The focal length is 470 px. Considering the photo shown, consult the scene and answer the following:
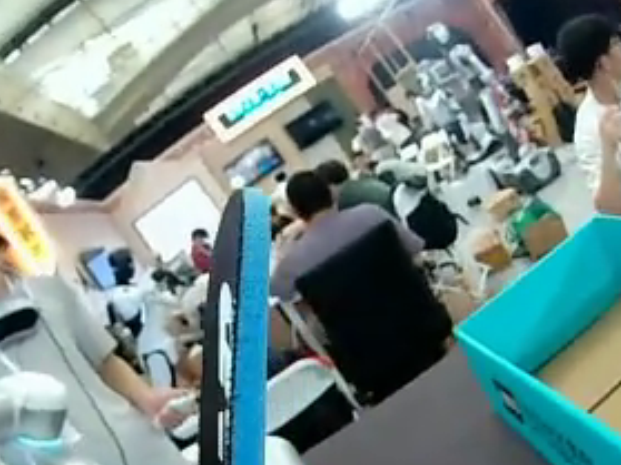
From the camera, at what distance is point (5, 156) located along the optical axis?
19.474ft

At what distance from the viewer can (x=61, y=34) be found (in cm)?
532.9

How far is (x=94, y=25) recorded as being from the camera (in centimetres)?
560.2

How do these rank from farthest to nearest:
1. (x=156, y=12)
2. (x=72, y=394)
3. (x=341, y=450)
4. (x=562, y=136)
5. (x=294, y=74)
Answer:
1. (x=294, y=74)
2. (x=156, y=12)
3. (x=562, y=136)
4. (x=72, y=394)
5. (x=341, y=450)

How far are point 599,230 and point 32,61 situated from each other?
6694 millimetres

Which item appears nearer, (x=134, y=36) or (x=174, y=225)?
(x=134, y=36)

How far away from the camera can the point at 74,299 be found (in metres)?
1.13

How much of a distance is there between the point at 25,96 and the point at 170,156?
2.53 m

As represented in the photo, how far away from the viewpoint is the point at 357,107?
22.736 feet

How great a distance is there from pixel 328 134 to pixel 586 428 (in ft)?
22.88

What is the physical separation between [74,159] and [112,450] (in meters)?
7.35

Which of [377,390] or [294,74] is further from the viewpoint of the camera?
[294,74]

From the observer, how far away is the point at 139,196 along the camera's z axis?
7.25m

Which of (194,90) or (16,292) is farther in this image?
(194,90)

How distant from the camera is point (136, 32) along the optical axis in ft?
20.31

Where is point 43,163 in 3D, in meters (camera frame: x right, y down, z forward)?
(-4.219, -1.309, 6.685)

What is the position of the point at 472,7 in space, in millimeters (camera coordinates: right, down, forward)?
(2243, -3142, 5623)

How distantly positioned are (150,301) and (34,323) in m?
1.91

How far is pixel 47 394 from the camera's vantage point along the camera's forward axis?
576 mm

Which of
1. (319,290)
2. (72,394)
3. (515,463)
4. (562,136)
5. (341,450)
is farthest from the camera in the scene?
(562,136)

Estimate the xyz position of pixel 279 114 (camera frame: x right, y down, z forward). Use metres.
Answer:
(-0.441, -1.847, 7.142)

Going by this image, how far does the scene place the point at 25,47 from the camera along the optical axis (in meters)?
5.07

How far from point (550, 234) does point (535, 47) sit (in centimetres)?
326.1
